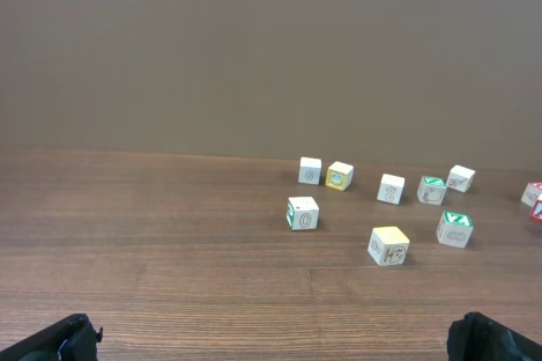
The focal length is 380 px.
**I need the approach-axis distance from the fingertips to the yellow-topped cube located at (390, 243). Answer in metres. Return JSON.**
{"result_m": 0.262}

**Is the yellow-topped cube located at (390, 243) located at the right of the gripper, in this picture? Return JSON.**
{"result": true}

